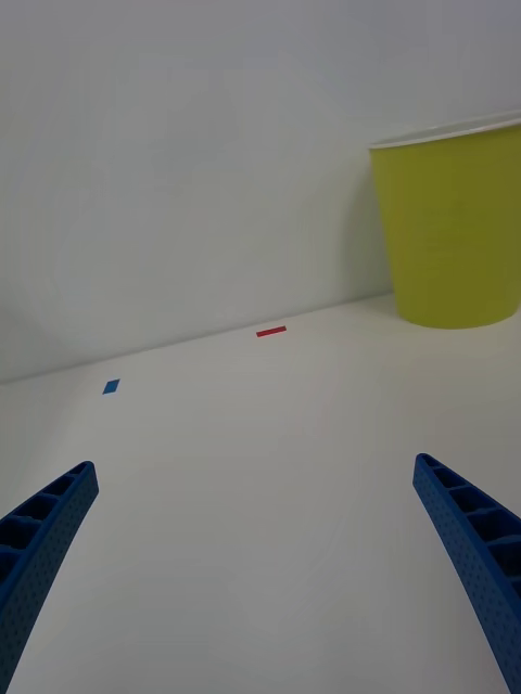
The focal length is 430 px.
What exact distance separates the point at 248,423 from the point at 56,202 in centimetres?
41.1

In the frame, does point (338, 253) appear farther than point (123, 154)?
Yes

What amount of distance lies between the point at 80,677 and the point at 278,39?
2.162 ft

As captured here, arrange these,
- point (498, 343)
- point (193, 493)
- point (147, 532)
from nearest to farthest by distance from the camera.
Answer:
point (147, 532), point (193, 493), point (498, 343)

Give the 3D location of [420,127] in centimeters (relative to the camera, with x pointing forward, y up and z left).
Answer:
(59.1, 31.0, -22.6)

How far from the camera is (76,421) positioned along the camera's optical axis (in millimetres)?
542

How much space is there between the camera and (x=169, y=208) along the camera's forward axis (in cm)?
60.5

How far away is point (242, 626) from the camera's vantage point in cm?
25.3

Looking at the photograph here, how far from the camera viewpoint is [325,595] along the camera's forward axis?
260mm

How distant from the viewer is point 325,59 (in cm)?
54.5

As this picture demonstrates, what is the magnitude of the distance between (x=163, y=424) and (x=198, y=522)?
0.169 metres

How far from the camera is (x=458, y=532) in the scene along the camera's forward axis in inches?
4.31

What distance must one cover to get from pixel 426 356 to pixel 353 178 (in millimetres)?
284

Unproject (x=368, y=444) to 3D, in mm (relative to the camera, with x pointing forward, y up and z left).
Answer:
(384, -86, -99)

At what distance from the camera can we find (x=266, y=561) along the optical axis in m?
0.293

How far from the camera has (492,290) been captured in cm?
50.7

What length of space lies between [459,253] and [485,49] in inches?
12.00

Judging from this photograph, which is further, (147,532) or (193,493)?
(193,493)

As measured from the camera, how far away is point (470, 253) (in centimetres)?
48.4

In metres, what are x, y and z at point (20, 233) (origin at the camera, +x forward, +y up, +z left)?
(0.602, 0.165, 0.339)

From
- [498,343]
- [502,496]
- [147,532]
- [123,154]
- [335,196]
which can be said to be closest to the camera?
[502,496]

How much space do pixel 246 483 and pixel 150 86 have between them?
49.6cm

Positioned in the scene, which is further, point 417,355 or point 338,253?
point 338,253
